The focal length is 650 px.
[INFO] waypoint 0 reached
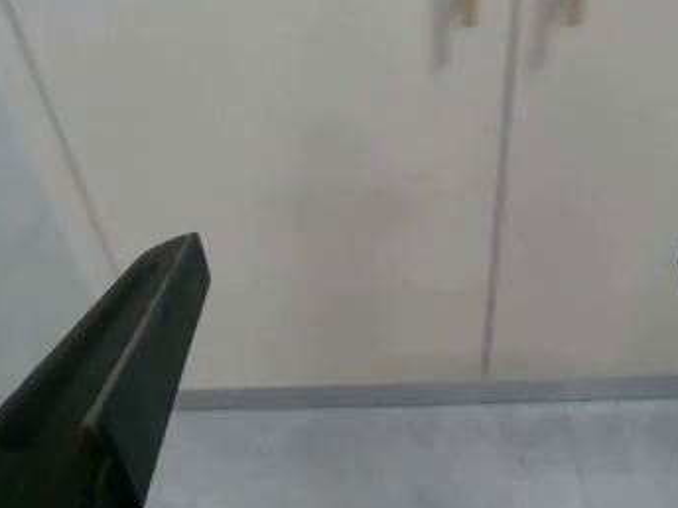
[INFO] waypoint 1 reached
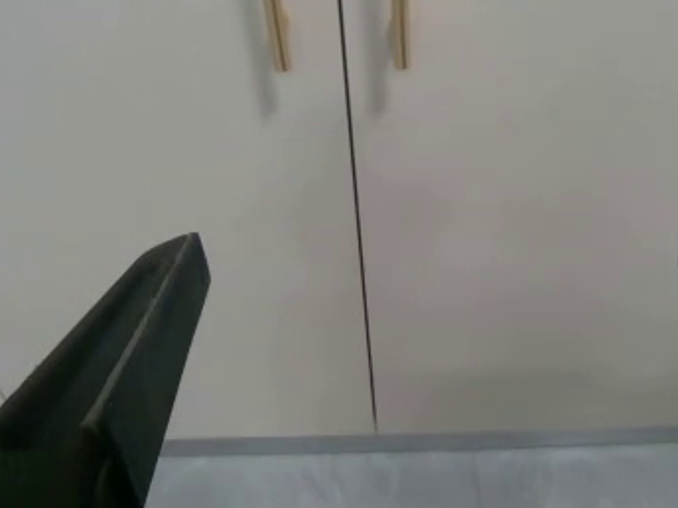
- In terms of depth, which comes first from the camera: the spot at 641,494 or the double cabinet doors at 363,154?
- The double cabinet doors at 363,154
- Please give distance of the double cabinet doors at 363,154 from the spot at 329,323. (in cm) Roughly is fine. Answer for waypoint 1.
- About 17 centimetres
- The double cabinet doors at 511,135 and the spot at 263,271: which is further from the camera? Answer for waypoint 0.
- The spot at 263,271
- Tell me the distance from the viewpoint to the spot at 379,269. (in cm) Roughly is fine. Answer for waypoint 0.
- About 63 centimetres
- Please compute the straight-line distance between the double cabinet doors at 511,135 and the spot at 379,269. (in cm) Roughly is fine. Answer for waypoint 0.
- About 18 centimetres
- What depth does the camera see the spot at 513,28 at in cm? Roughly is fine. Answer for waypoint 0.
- About 48 centimetres
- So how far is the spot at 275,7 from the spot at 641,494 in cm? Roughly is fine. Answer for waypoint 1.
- About 65 centimetres
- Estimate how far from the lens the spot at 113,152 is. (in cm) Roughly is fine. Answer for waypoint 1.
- About 48 centimetres
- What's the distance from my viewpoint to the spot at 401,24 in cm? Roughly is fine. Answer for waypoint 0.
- About 49 centimetres
